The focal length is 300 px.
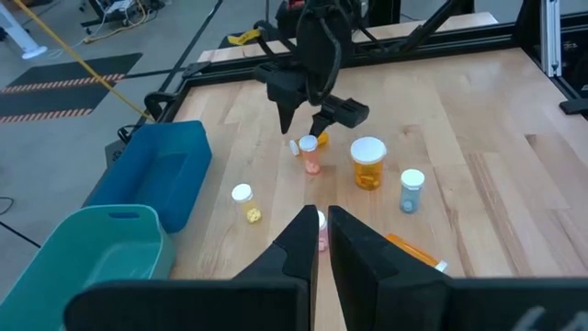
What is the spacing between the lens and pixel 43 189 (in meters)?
1.885

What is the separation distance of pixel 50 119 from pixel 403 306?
3221mm

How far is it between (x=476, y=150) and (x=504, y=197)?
86 millimetres

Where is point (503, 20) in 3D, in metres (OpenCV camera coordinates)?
(0.448, -0.318, 0.635)

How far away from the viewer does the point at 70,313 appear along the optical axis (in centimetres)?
3.6

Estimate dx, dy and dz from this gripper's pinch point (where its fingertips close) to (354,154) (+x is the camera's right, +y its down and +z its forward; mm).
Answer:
(66, -38, 281)

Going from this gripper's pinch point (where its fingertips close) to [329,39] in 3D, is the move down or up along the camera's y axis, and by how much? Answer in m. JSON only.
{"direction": "up", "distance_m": 0.151}

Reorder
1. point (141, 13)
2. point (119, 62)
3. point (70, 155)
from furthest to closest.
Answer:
point (141, 13) → point (119, 62) → point (70, 155)

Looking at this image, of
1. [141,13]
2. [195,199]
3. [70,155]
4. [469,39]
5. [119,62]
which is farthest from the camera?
[141,13]

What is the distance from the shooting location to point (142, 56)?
9.774 feet

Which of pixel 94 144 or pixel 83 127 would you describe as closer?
pixel 94 144

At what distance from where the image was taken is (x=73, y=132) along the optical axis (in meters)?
2.268

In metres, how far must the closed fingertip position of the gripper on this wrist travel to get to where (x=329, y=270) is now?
0.272

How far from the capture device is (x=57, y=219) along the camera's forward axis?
5.543 feet

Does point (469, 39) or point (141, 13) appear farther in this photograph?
point (141, 13)

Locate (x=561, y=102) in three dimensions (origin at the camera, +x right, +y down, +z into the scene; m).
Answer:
(0.418, -0.103, 0.463)

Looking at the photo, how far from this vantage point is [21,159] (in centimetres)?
215.7

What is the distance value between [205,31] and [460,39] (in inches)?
119.11

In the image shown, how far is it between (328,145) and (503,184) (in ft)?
0.833

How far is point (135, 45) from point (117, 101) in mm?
1091

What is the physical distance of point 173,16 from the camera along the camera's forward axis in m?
3.599

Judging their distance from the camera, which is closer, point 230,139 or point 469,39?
point 230,139

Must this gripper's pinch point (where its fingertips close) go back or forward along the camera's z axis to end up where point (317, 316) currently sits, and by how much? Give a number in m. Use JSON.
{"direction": "forward", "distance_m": 0.217}

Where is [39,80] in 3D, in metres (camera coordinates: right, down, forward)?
(-2.648, -0.906, 3.041)

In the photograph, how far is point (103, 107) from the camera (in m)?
2.445

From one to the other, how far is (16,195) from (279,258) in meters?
2.568

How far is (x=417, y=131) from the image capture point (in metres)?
0.486
